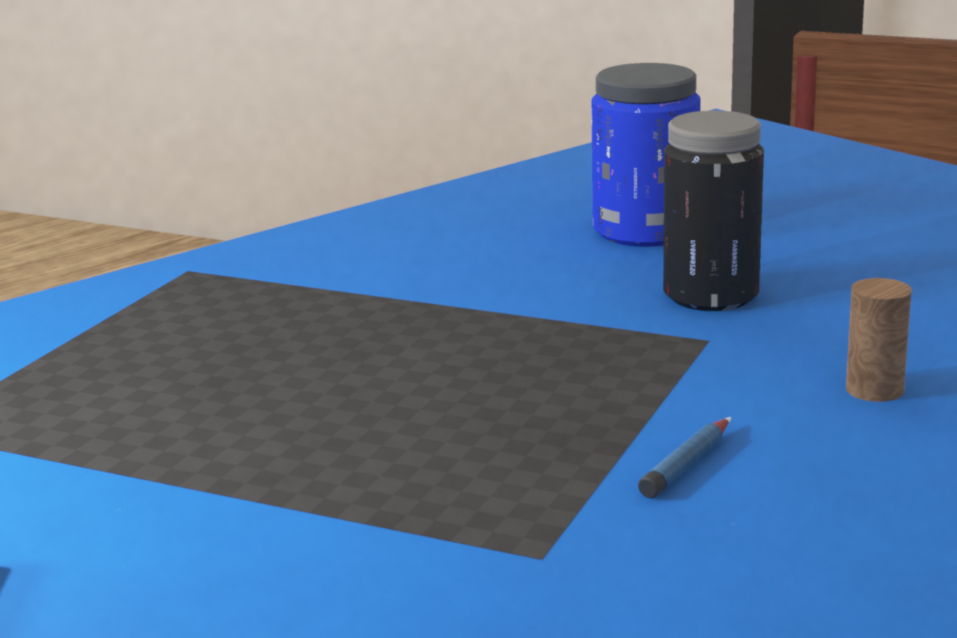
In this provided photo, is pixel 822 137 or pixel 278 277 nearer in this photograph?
pixel 278 277

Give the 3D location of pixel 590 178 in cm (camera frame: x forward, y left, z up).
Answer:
(136.8, -10.0, 12.6)

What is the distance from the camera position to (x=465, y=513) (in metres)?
0.82

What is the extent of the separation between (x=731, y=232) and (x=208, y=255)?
42.6 cm

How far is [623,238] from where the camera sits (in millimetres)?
1192

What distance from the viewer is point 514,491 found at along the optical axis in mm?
838

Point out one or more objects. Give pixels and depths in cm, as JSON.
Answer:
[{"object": "marker", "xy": [682, 459], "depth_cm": 84.3}, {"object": "jar", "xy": [635, 146], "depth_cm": 116.0}]

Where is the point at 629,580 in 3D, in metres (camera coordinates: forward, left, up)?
(0.752, -0.074, -0.129)

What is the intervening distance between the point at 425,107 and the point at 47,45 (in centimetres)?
112.7

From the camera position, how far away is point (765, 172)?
1.36 meters

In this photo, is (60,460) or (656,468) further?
(60,460)

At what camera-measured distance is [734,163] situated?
102.2 cm

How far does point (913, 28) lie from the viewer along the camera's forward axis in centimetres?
302.6

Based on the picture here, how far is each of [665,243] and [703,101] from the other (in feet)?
7.45

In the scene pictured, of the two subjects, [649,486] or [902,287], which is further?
[902,287]

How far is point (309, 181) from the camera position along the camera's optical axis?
3.81 m

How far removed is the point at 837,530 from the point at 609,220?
455 mm

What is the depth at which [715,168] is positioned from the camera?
1.02 metres
